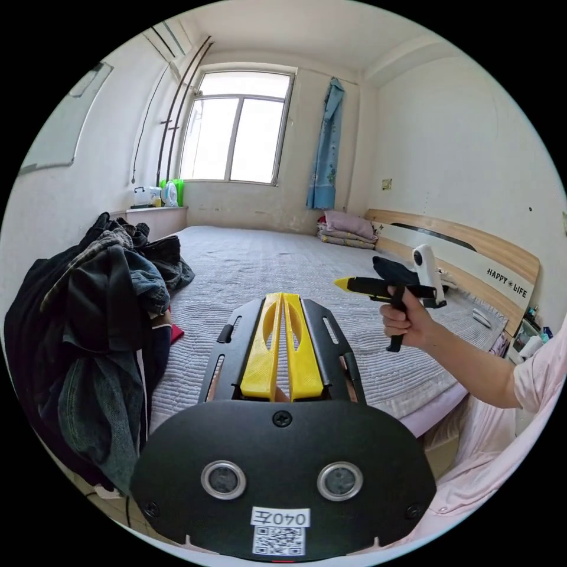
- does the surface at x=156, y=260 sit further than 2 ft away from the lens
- No.
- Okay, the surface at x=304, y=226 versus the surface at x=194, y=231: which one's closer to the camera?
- The surface at x=194, y=231.
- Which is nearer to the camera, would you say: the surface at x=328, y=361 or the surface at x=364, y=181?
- The surface at x=328, y=361.
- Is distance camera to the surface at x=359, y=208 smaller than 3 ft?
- No.
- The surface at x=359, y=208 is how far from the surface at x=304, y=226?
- 2.7 ft.
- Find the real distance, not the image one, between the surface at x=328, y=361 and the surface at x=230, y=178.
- 8.0 ft.
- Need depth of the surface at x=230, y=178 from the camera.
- 6.1 ft.
